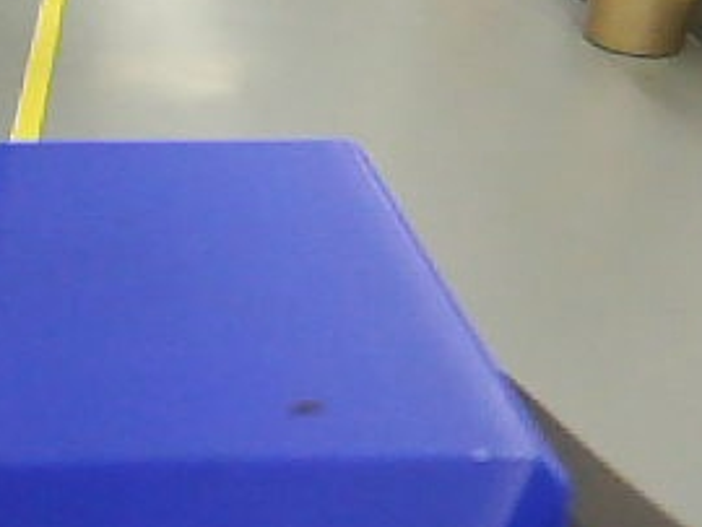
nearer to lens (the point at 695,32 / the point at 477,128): point at 477,128
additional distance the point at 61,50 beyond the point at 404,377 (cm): 279
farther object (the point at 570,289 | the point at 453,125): point at 453,125
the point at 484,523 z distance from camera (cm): 9
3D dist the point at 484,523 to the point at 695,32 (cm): 347
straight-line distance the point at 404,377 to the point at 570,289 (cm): 217
